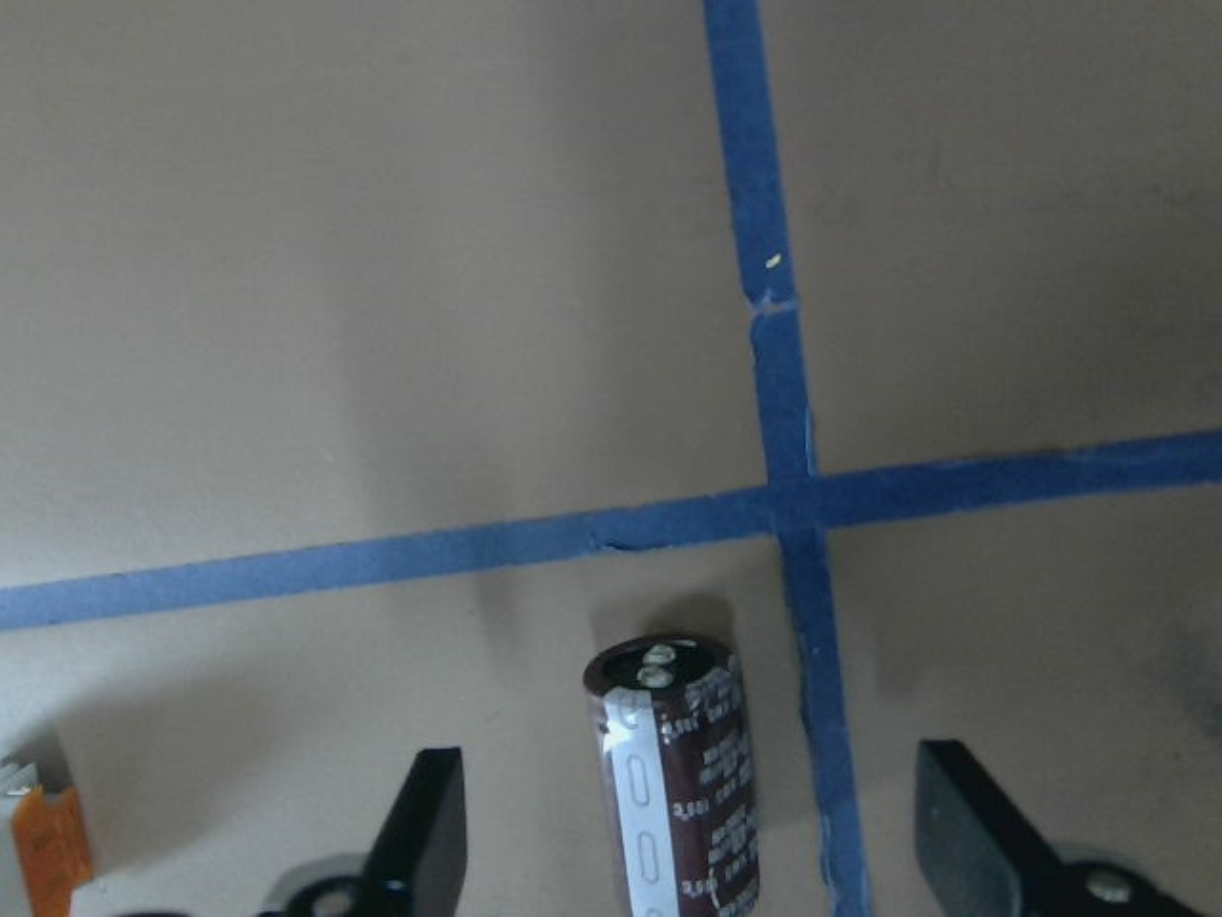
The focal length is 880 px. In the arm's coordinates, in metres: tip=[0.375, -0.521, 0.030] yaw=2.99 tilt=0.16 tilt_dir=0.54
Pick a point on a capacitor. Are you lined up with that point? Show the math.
Capacitor: at (669, 711)
Going straight down, the gripper lands at: (684, 777)
Offset right in the image: about -0.003 m
Offset up in the image: about 0.013 m
Image right, in the arm's axes = (cos(yaw), sin(yaw)) = (cos(2.99), sin(2.99)) = (-0.989, 0.151)
Image up, in the arm's axes = (-sin(yaw), cos(yaw)) = (-0.151, -0.989)
Move = offset right * image right + offset up * image up = -0.003 * (-0.989, 0.151) + 0.013 * (-0.151, -0.989) = (0.001, -0.013) m
New position = tip + move = (0.375, -0.521) + (0.001, -0.013) = (0.376, -0.534) m
Distance to move = sqrt(0.001^2 + (-0.013)^2) = 0.013 m
Lined up (within 0.02 m)? 0.013 < 0.02, so yes
